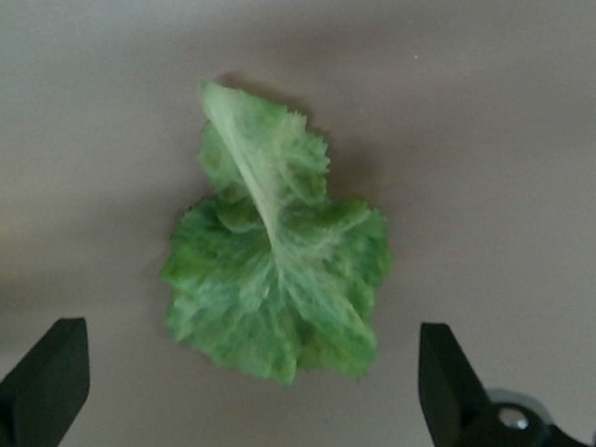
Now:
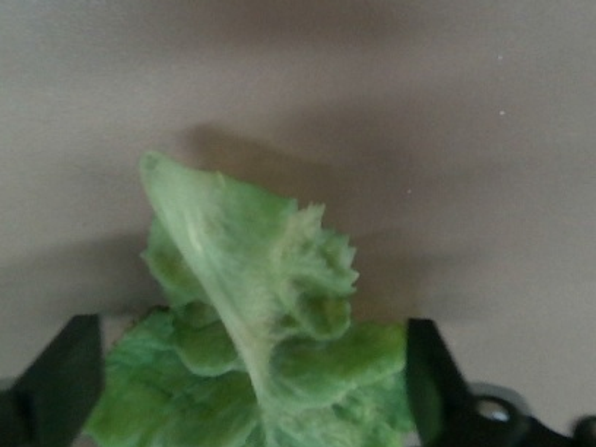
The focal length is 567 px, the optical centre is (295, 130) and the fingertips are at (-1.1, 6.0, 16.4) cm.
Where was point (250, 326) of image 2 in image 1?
[264, 190]
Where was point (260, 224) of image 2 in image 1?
[266, 120]
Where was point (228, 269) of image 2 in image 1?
[249, 150]
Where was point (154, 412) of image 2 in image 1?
[205, 265]
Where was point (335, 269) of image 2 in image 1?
[314, 156]
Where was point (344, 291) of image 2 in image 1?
[321, 171]
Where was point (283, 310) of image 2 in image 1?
[284, 183]
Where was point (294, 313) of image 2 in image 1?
[291, 185]
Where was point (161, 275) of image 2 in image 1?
[209, 168]
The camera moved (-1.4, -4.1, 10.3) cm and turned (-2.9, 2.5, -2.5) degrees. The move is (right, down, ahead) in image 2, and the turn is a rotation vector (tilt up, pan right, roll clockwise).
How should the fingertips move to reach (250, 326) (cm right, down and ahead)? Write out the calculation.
In image 1: (264, 190)
Lens distortion: small
With the camera's turn undone = (264, 190) rotated by (2.9, -2.5, 2.5) degrees = (237, 159)
Shift in y = 159 − 326 = -167 px
Pixels from centre = 159 − 130 = 29 px
Depth = (focal length × move down − pixels from centre × move ahead) / shift = (567 × (-4.1) − 29 × 10.3) / (-167) = (-2324.7 − 298.7) / (-167) = -2623.4 / (-167) = 15.7 cm
Right of the camera = (x − centre x) × depth / focal length = (250 − 295) × 15.7 / 567 = -1.2 cm
Down from the camera = (y − centre y) × depth / focal length = (326 − 130) × 15.7 / 567 = 5.4 cm
Offset = (right, down, depth) − fingertips = (-1.2, 5.4, 15.7) − (-1.1, 6.0, 16.4) = (-0.1, -0.6, -0.7) cm
Between the fingers? yes
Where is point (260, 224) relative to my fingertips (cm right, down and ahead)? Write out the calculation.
In image 1: (266, 120)
Lens distortion: small
With the camera's turn undone = (266, 120) rotated by (2.9, -2.5, 2.5) degrees = (242, 89)
Shift in y = 89 − 224 = -135 px
Pixels from centre = 89 − 130 = -41 px
Depth = (focal length × move down − pixels from centre × move ahead) / shift = (567 × (-4.1) − (-41) × 10.3) / (-135) = (-2324.7 − (-422.3)) / (-135) = -1902.4 / (-135) = 14.1 cm
Right of the camera = (x − centre x) × depth / focal length = (260 − 295) × 14.1 / 567 = -0.9 cm
Down from the camera = (y − centre y) × depth / focal length = (224 − 130) × 14.1 / 567 = 2.3 cm
Offset = (right, down, depth) − fingertips = (-0.9, 2.3, 14.1) − (-1.1, 6.0, 16.4) = (0.2, -3.7, -2.3) cm
Between the fingers? no
